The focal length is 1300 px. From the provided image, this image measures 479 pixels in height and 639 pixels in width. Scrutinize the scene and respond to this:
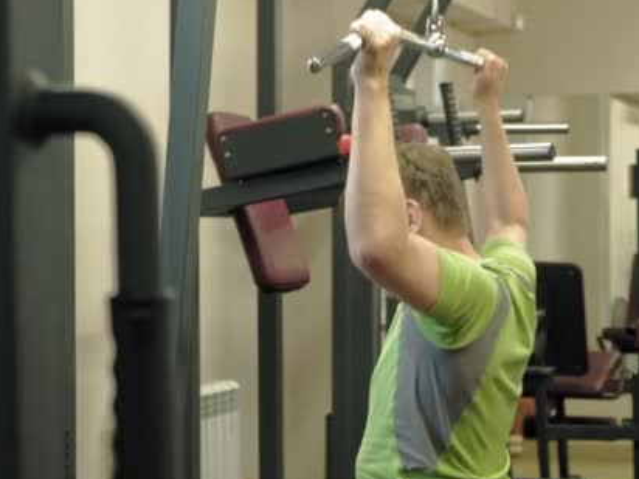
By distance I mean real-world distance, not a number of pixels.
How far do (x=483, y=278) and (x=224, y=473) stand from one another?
8.08 ft

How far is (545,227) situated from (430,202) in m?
5.81

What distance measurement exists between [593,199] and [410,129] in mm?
4068

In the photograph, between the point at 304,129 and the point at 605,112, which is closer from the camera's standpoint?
the point at 304,129

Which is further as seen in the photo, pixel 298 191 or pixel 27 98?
pixel 298 191

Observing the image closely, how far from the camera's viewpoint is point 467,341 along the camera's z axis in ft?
6.65

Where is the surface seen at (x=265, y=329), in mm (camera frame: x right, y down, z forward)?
(-185, 311, 4510)

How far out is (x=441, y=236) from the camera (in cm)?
211

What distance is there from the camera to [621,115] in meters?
7.50

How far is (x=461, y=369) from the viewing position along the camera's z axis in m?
2.05

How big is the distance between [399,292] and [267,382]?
257cm

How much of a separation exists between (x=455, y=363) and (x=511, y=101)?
554 centimetres

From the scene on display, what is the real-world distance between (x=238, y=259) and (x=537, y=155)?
2.08 m

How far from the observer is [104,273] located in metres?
4.02

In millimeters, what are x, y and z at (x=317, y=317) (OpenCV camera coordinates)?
(-10, 345, 5812)

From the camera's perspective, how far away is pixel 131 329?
2.15ft

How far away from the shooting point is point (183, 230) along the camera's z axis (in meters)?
3.21

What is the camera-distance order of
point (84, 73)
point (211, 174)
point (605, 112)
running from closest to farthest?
point (84, 73), point (211, 174), point (605, 112)

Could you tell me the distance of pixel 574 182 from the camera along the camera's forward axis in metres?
7.72

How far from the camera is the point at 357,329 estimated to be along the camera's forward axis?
159 inches

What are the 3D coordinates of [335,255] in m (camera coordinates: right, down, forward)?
(0.05, 0.05, 4.39)

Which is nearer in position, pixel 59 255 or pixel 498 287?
pixel 59 255

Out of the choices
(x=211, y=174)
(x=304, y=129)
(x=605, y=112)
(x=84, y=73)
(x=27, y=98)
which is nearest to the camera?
(x=27, y=98)
